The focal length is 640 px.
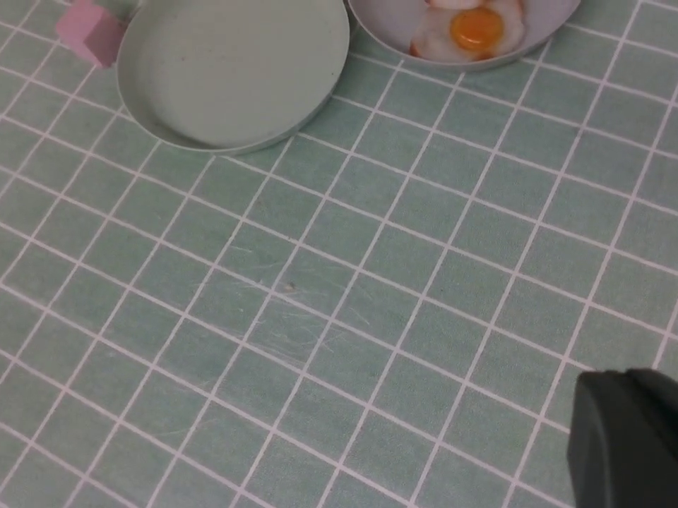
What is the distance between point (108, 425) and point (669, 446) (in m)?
0.416

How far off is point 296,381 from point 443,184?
173 millimetres

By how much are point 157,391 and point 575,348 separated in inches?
10.94

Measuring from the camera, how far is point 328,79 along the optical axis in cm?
50.6

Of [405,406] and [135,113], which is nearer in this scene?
[405,406]

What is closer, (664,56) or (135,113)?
(664,56)

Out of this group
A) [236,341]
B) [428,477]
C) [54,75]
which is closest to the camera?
[428,477]

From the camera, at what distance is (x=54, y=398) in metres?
0.455

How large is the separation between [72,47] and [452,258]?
1.214ft

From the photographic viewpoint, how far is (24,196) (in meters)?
0.534

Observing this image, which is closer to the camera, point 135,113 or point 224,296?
point 224,296

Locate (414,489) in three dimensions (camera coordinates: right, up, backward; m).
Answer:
(0.045, -0.141, -0.381)

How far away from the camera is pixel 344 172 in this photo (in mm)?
480

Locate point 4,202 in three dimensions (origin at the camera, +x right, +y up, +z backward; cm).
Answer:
(-27.2, 4.2, -53.6)

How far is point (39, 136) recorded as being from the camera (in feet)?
1.825

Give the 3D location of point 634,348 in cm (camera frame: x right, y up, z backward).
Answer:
(18.1, -5.8, -38.7)

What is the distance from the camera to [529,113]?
1.532ft

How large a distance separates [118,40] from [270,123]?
0.168 m

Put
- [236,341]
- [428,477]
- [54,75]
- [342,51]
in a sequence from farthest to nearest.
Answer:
[54,75]
[342,51]
[236,341]
[428,477]

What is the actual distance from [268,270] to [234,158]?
103mm

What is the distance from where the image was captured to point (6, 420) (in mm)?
457

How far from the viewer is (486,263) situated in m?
0.428

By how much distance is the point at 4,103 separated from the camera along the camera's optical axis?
580 mm
